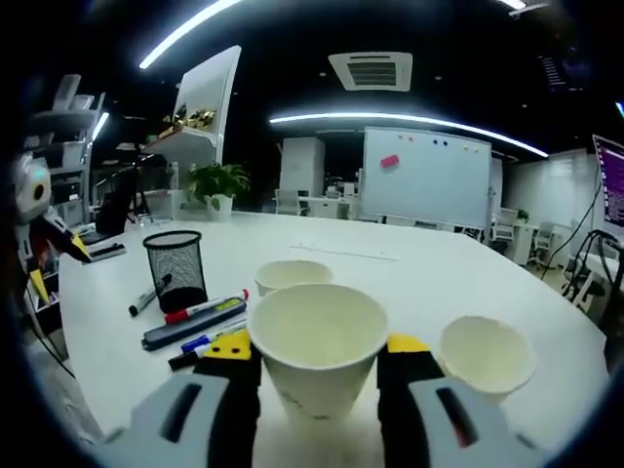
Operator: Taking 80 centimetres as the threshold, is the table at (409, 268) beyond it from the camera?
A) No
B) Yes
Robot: A) No
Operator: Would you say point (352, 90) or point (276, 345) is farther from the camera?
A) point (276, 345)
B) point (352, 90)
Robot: B) point (352, 90)
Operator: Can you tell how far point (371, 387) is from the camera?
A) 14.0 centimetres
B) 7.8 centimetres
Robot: A) 14.0 centimetres
